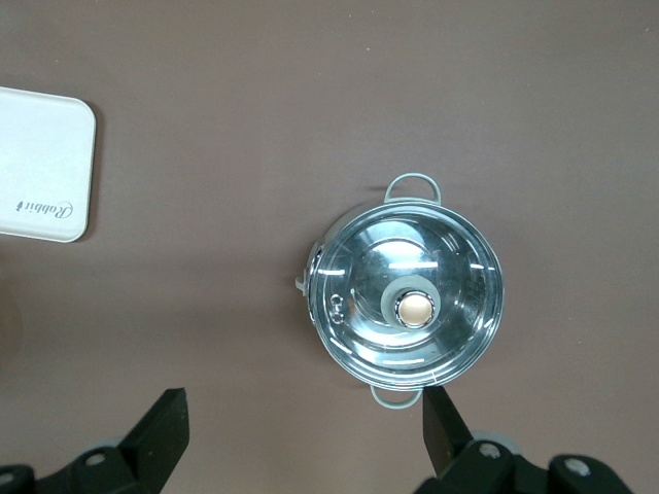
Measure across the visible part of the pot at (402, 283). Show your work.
Real span ≈ 24.0 cm
Opposite edges: (332, 355), (477, 230)
Span in pixels = √((477 − 332)² + (355 − 230)²) = 191 px
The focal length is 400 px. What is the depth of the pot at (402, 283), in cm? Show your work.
Depth = focal length × real span / span in pixels = 400 × 24.0 / 191 = 50.3 cm
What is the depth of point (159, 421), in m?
0.12
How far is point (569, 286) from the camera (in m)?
0.63
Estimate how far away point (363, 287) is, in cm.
58.7
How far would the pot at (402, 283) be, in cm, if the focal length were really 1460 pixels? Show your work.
Depth = focal length × real span / span in pixels = 1460 × 24.0 / 191 = 183.5 cm
